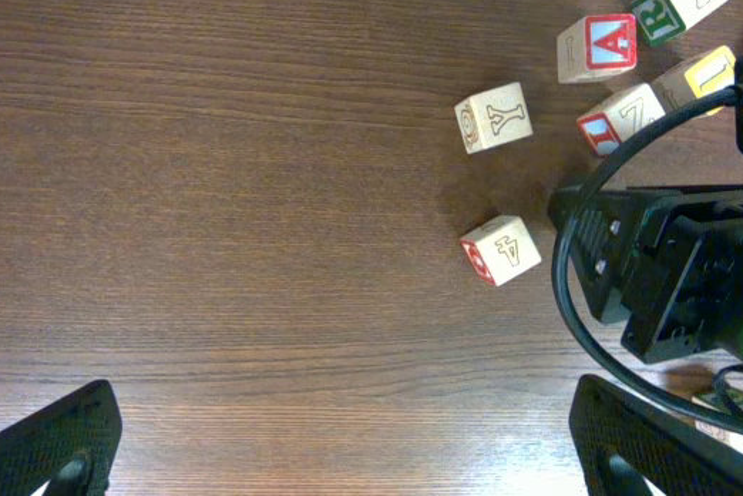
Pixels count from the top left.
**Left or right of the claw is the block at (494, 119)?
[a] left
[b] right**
b

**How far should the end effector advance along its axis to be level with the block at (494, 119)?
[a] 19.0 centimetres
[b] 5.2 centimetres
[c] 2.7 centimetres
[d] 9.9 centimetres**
a

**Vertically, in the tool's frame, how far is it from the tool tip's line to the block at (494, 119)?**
2.0 centimetres up

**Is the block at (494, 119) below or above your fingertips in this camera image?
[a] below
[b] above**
b

